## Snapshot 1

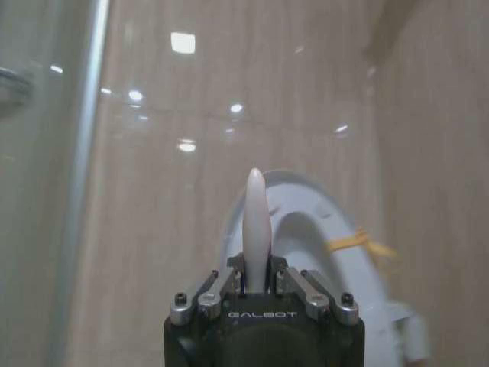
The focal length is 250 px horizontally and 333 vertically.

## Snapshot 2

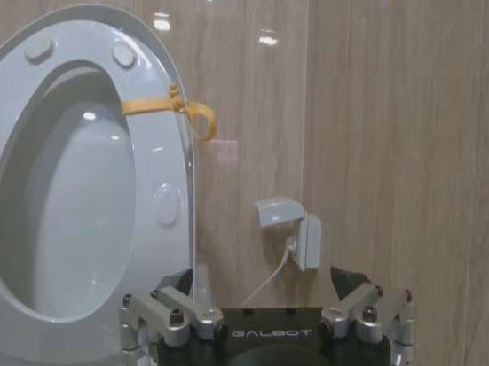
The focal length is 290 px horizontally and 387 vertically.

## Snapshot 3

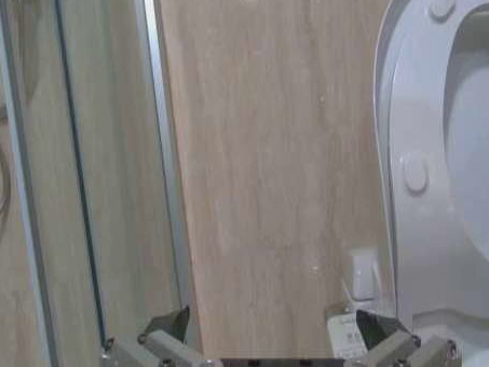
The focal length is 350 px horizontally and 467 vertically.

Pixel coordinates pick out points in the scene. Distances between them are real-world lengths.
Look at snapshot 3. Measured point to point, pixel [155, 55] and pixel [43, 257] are 21.3 in apart.
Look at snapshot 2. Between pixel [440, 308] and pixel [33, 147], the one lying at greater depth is pixel [33, 147].
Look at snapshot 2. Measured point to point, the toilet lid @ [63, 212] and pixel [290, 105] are 23.4 in apart.
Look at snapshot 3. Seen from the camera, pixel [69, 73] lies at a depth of 21.4 in.
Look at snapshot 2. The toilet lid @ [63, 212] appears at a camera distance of 19.1 in.
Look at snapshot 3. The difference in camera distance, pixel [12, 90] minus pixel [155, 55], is -16.0 in.
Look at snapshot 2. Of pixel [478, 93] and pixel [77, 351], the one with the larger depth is pixel [77, 351].
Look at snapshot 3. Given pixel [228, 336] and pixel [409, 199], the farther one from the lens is pixel [228, 336].
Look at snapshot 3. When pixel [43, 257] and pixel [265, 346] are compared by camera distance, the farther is pixel [265, 346].
